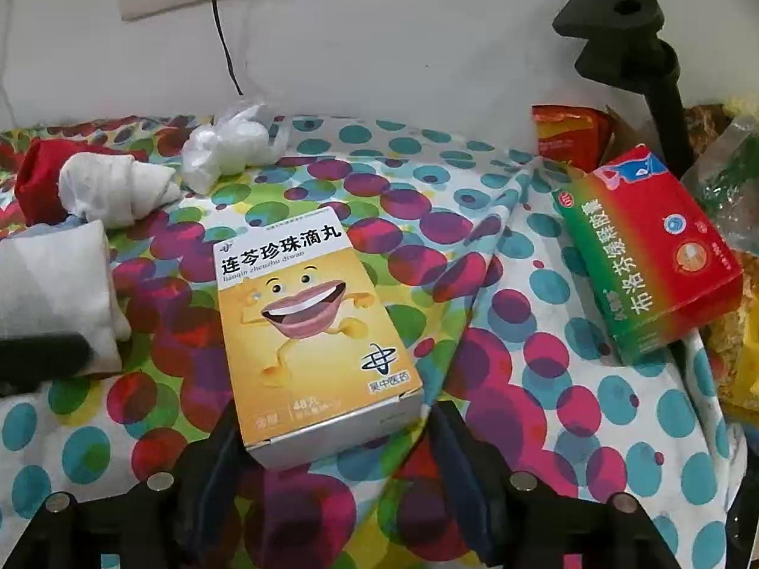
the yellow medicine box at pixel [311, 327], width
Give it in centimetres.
4.9 centimetres
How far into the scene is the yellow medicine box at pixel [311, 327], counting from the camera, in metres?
0.111 metres
